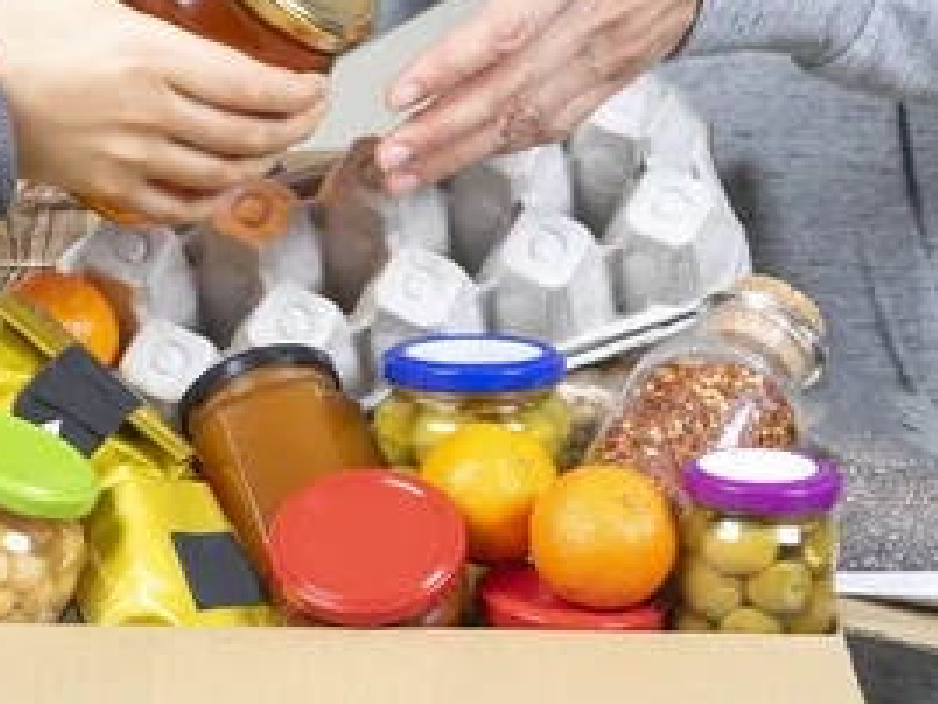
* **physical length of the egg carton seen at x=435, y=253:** 0.29 meters.
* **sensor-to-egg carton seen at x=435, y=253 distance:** 1.62 meters.
